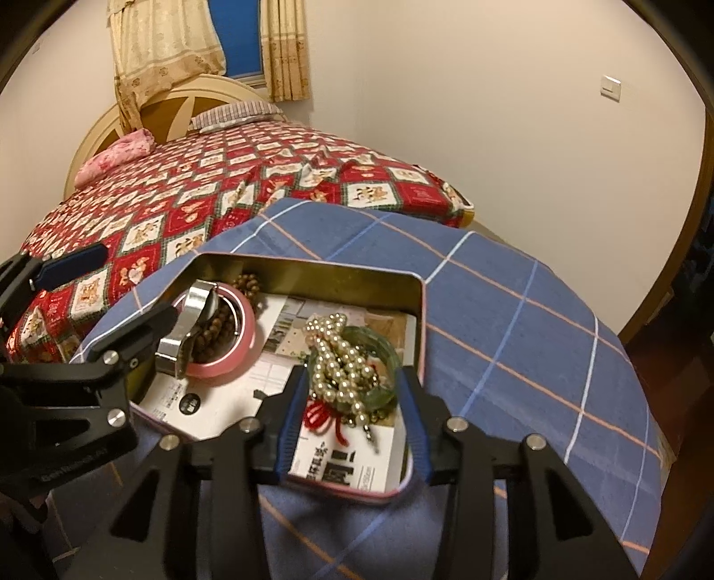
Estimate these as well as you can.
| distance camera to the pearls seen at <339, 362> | 15.2 cm. |
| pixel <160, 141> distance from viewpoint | 138.9 cm. |
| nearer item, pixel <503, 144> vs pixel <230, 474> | Pixel <230, 474>. |
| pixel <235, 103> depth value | 134.3 cm. |
